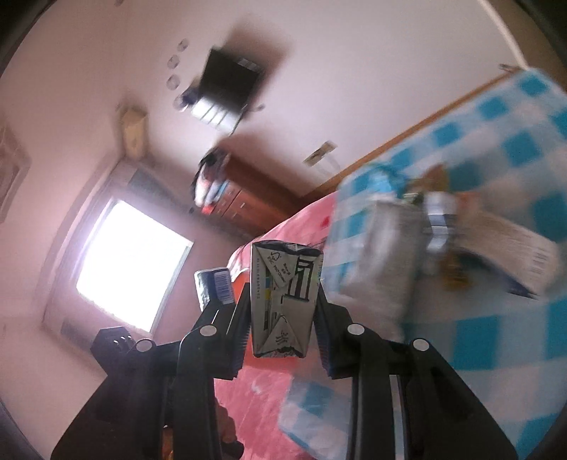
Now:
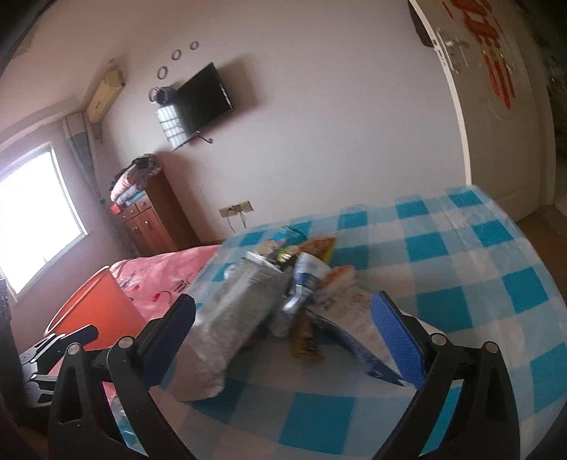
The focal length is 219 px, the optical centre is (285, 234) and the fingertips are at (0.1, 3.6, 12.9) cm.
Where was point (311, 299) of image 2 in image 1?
[454, 235]
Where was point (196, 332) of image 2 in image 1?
[360, 288]
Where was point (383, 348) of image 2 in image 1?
[517, 266]
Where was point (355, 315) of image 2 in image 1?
[489, 239]
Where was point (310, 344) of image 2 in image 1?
[460, 274]
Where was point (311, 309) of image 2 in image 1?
[454, 243]
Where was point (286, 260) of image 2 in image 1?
[414, 199]
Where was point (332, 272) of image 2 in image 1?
[463, 204]
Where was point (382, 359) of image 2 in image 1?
[517, 276]
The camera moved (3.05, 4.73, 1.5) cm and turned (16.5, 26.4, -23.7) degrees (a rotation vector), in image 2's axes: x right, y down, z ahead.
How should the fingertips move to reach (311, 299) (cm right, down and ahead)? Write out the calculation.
In image 1: (454, 235)
Lens distortion: too large to triangulate
Estimated depth ~ 20.9 cm
Right of the camera ~ 2.6 cm
Down from the camera ~ 6.5 cm
From the fingertips = (right, down, depth) - fingertips = (2.6, 6.5, 20.9) - (0.1, 3.6, 12.9) = (2.5, 2.9, 8.0) cm
Between the fingers? no
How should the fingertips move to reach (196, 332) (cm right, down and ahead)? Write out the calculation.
In image 1: (360, 288)
Lens distortion: too large to triangulate
Estimated depth ~ 21.0 cm
Right of the camera ~ -9.9 cm
Down from the camera ~ 10.8 cm
From the fingertips = (right, down, depth) - fingertips = (-9.9, 10.8, 21.0) - (0.1, 3.6, 12.9) = (-10.0, 7.2, 8.1) cm
Between the fingers? no
